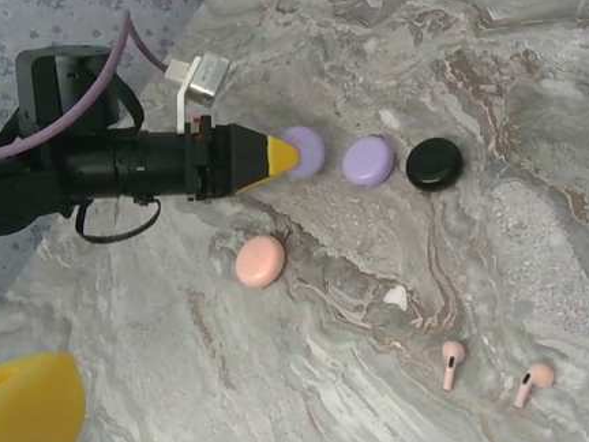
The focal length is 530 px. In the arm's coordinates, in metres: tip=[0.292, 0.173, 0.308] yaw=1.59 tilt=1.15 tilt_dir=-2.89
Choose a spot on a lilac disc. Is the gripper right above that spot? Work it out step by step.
Lilac disc: pixel (367, 164)
Where the gripper would land: below the image
Offset right in the image ≈ -0.109 m
Offset up in the image ≈ 0.265 m
Image right, in the arm's axes = (cos(yaw), sin(yaw)) = (cos(1.59), sin(1.59)) = (-0.019, 1.000)
Image up, in the arm's axes = (-sin(yaw), cos(yaw)) = (-1.000, -0.019)
Move = offset right · image right + offset up · image up = -0.109 · (-0.019, 1.000) + 0.265 · (-1.000, -0.019) = (-0.263, -0.114) m
New position = tip + move = (0.292, 0.173) + (-0.263, -0.114) = (0.029, 0.059) m
Length of the move = √((-0.263)² + (-0.114)²) = 0.287 m
Lined up (within 0.02 m)? 0.287 ≥ 0.02, so no
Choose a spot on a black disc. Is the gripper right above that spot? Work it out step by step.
Black disc: pixel (434, 167)
Where the gripper would land: below the image
Offset right in the image ≈ -0.048 m
Offset up in the image ≈ 0.240 m
Image right, in the arm's axes = (cos(yaw), sin(yaw)) = (cos(1.59), sin(1.59)) = (-0.019, 1.000)
Image up, in the arm's axes = (-sin(yaw), cos(yaw)) = (-1.000, -0.019)
Move = offset right · image right + offset up · image up = -0.048 · (-0.019, 1.000) + 0.240 · (-1.000, -0.019) = (-0.239, -0.053) m
New position = tip + move = (0.292, 0.173) + (-0.239, -0.053) = (0.053, 0.120) m
Length of the move = √((-0.239)² + (-0.053)²) = 0.245 m
Lined up (within 0.02 m)? 0.245 ≥ 0.02, so no
